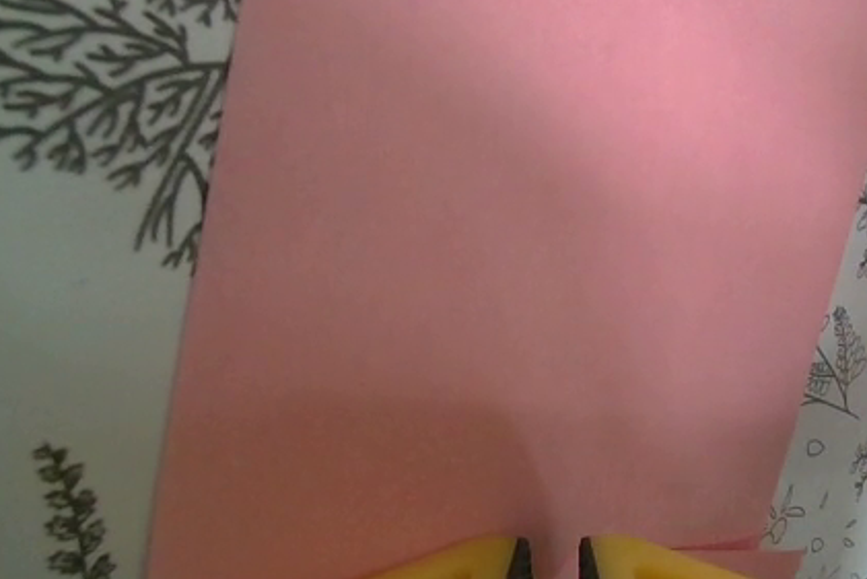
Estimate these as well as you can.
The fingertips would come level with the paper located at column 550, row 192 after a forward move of 9 millimetres.
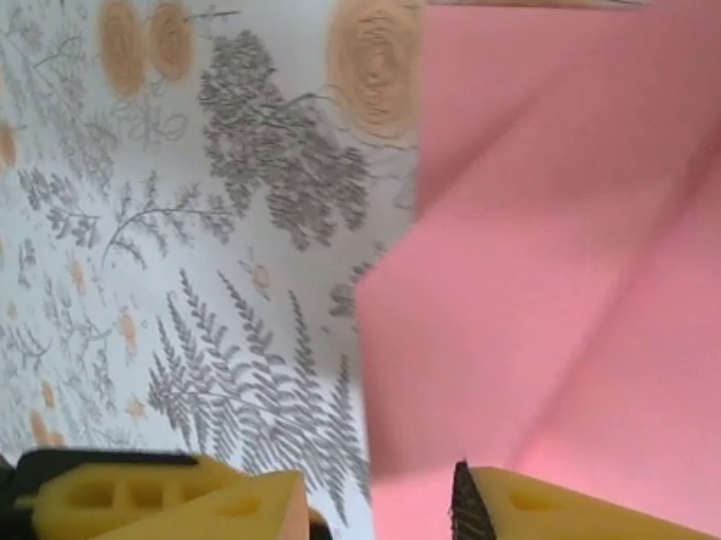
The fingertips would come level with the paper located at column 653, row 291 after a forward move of 45 millimetres.
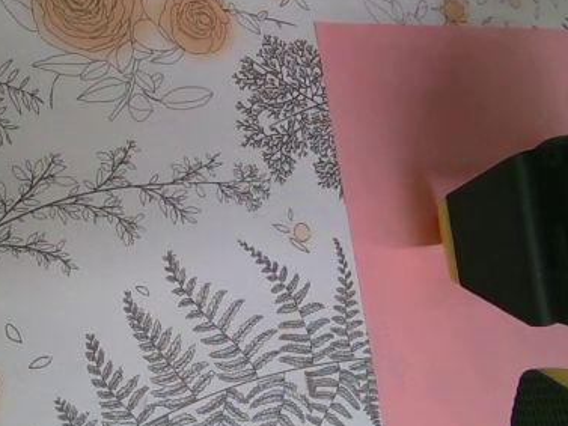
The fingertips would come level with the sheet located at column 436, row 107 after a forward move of 190 millimetres.
